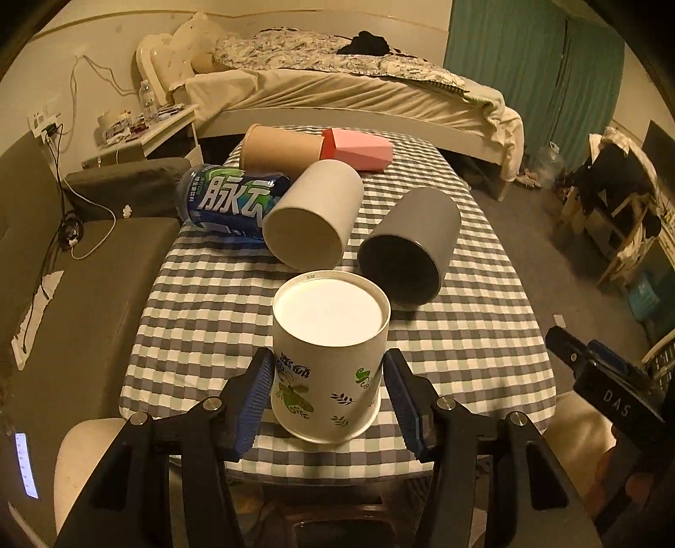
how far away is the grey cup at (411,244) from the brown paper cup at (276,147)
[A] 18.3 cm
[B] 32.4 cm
A
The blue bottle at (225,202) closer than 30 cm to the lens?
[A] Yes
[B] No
A
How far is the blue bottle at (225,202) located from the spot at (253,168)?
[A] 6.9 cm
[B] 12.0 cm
A
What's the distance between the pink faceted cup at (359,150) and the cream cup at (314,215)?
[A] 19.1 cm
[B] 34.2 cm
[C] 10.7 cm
A
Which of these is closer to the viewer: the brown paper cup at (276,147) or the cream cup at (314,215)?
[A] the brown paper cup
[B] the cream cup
B
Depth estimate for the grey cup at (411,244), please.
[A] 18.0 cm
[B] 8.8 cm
A
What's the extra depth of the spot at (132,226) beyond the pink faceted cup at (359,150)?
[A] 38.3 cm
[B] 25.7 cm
B
